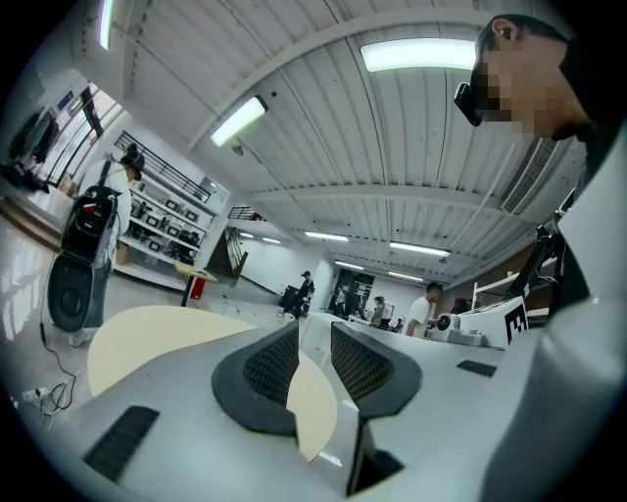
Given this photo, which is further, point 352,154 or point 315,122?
point 352,154

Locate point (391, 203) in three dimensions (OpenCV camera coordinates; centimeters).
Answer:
(132.4, -83.5, 232.0)

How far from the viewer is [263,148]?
2.180 m

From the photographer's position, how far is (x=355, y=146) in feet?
5.411

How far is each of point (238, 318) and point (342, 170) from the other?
323.9 centimetres

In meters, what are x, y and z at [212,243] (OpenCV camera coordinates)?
(-2.302, -0.183, 2.942)

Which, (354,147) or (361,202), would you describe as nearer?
(354,147)

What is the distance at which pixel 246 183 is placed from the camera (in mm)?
3490

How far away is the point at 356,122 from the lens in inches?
51.98

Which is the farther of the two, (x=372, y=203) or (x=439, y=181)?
(x=372, y=203)

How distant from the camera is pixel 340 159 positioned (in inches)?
76.48

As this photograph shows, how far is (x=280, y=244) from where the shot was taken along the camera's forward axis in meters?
5.173

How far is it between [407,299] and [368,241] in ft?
9.023

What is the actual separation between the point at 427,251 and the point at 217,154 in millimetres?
4879

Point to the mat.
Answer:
(147, 334)

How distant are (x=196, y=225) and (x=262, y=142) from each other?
2.071m

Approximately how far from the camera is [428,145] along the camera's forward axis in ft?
3.872

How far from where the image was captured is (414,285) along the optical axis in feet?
15.372
